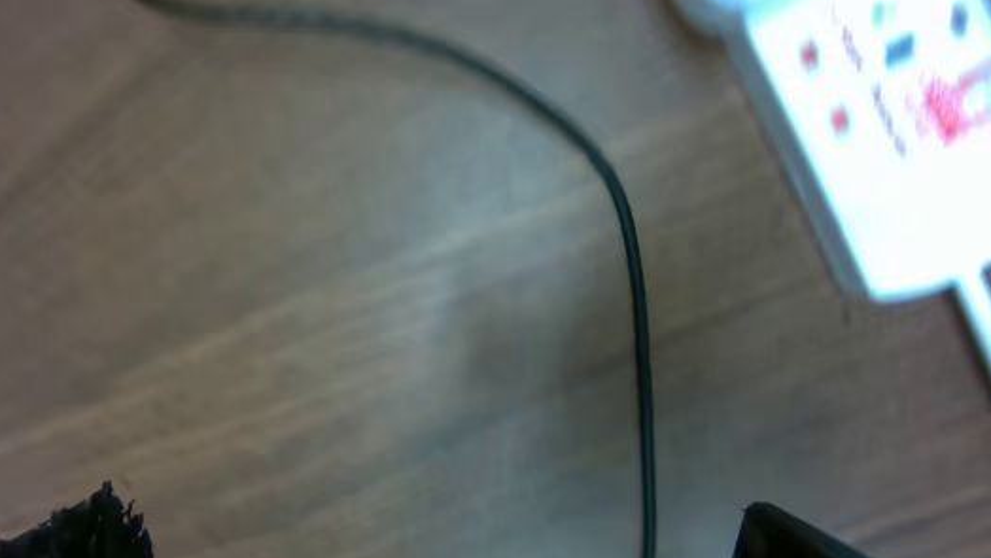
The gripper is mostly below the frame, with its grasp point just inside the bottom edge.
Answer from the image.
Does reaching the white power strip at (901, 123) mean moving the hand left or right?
I'd say right.
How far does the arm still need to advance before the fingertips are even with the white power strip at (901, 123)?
Around 12.1 centimeters forward.
